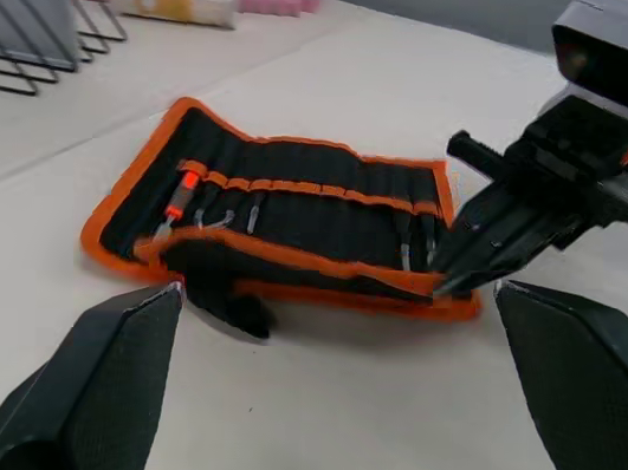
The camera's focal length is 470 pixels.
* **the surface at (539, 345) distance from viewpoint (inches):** 3
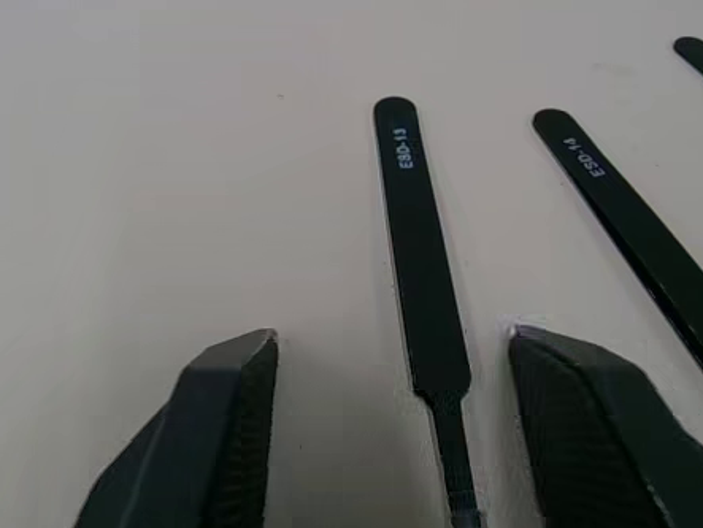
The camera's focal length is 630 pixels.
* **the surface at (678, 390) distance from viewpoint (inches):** 4
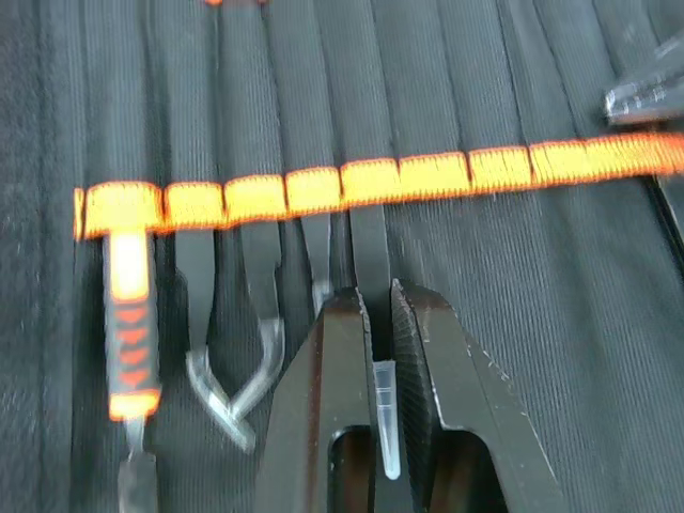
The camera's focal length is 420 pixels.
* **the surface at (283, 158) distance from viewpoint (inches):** 4
